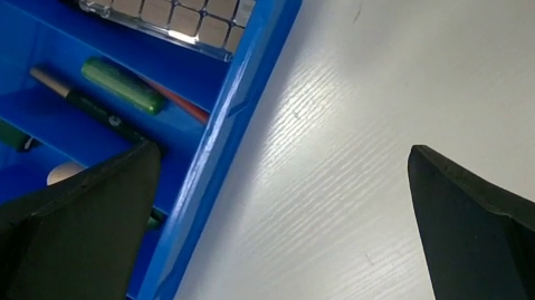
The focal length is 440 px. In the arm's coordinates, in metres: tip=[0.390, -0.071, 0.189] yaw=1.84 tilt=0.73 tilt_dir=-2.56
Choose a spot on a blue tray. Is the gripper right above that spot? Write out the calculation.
Blue tray: pixel (10, 27)
Going straight down, the gripper lands at: (357, 80)
Error right in the picture ≈ -0.246 m
Error up in the picture ≈ 0.039 m
Picture right, in the arm's axes = (cos(yaw), sin(yaw)) = (cos(1.84), sin(1.84)) = (-0.266, 0.964)
Picture up, in the arm's axes = (-sin(yaw), cos(yaw)) = (-0.964, -0.266)
Move = error right * picture right + error up * picture up = -0.246 * (-0.266, 0.964) + 0.039 * (-0.964, -0.266) = (0.028, -0.248) m
Goal = tip + move = (0.390, -0.071) + (0.028, -0.248) = (0.418, -0.319) m
Distance to move = sqrt(0.028^2 + (-0.248)^2) = 0.250 m
Lined up (within 0.02 m)? 0.250 >= 0.02, so no
